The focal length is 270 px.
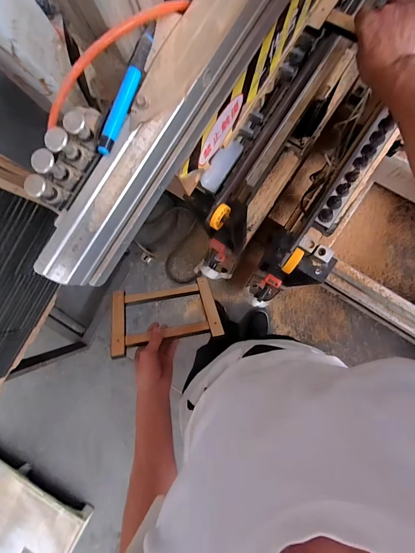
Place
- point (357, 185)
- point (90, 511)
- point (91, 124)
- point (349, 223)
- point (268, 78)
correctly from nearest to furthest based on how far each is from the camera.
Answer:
point (91, 124), point (268, 78), point (357, 185), point (349, 223), point (90, 511)

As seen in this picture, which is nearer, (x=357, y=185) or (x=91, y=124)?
(x=91, y=124)

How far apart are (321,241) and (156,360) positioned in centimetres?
114.3

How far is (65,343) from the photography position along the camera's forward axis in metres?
1.85

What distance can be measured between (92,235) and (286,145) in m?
0.87

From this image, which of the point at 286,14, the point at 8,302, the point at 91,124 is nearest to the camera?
the point at 91,124

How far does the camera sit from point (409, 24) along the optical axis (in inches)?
14.94

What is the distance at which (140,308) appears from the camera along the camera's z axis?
5.270 feet

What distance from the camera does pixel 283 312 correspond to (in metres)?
1.49

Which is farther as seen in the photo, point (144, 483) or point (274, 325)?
point (274, 325)

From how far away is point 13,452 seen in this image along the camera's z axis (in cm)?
178.4

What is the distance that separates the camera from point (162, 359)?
550mm

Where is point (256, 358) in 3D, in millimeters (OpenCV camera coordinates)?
(83, 141, 462)

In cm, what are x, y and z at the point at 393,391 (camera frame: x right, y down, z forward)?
(15.4, 9.5, 22.4)

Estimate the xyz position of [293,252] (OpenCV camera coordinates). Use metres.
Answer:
(0.152, -0.042, 0.478)

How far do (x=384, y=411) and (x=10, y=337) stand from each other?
0.96 meters

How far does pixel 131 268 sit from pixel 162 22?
1.38 meters

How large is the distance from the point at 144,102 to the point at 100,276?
0.18 meters

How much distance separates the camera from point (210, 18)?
0.795ft

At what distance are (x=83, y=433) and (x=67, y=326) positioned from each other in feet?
2.52

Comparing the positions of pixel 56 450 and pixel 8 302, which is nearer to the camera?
pixel 8 302

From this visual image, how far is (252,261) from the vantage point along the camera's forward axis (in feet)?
4.62

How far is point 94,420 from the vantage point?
1.80m
